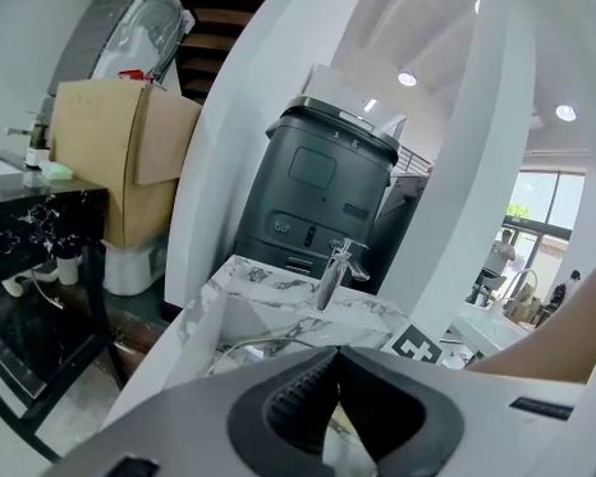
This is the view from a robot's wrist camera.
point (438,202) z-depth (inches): 21.6
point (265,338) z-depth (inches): 15.5
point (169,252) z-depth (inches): 27.7
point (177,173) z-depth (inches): 24.4
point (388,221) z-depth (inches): 41.4
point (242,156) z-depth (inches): 36.1
